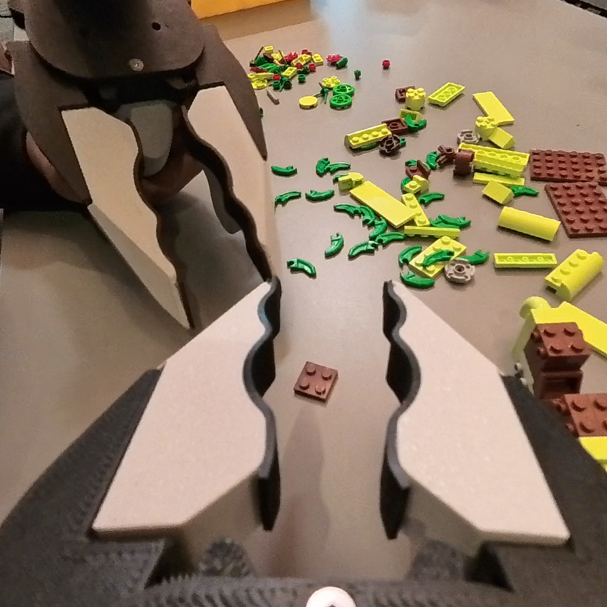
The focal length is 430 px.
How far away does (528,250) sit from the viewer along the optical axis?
237mm

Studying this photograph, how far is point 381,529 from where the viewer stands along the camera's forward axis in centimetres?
15.4

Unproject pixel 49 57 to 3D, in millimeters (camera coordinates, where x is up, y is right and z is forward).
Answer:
(99, -102, 186)

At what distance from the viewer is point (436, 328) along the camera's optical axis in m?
0.105

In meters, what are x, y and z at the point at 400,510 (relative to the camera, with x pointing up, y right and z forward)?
(-0.037, 0.017, 0.073)

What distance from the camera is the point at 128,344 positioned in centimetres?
22.7

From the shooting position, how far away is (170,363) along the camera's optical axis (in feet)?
0.318

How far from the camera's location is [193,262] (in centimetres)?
26.1

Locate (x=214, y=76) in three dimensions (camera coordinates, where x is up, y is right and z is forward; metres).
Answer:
(0.107, -0.041, 0.211)

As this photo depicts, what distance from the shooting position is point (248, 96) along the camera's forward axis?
21.5 centimetres

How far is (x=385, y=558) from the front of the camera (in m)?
0.148

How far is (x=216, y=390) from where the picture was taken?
0.289ft
